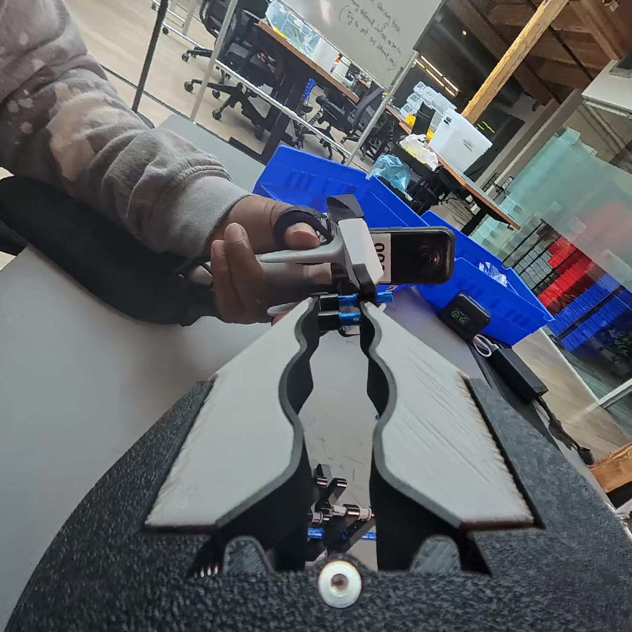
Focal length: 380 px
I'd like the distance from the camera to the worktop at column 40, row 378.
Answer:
23.0 cm
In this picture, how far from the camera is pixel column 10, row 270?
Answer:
27.6 cm
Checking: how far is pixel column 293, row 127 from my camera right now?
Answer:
418.1 cm
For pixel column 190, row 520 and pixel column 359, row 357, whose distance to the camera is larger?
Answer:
pixel column 359, row 357
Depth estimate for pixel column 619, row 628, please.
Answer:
4.5 cm
